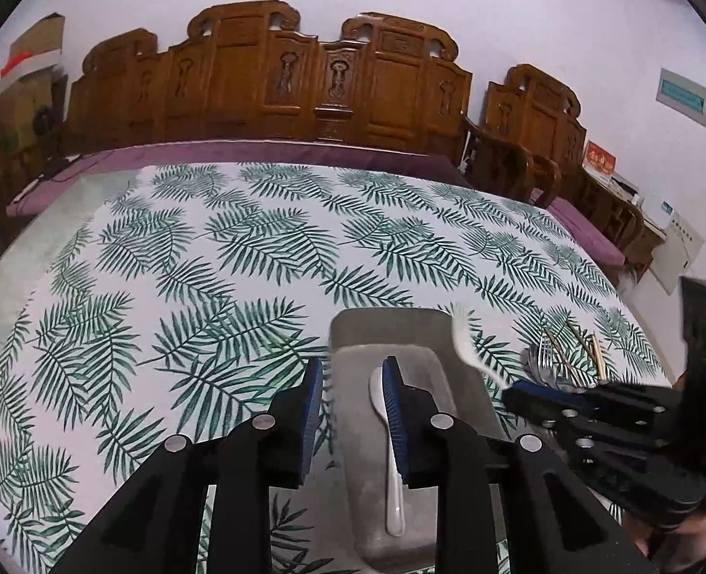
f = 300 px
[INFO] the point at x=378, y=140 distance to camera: 116.9 centimetres
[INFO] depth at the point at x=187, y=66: 89.1 centimetres
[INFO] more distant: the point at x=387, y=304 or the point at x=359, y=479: the point at x=387, y=304
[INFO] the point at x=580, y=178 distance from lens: 122.8 centimetres
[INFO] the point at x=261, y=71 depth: 97.2 centimetres
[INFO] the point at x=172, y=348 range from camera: 25.0 centimetres
